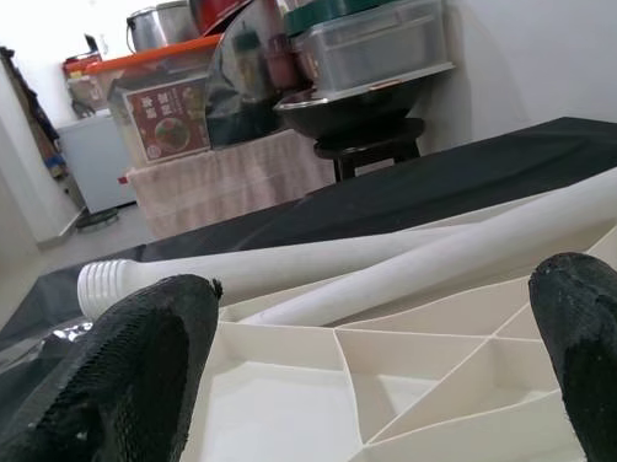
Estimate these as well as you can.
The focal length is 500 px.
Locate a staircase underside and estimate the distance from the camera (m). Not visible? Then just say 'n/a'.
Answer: n/a
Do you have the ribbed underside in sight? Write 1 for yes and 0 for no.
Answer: 1
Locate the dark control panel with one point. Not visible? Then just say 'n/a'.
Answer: n/a
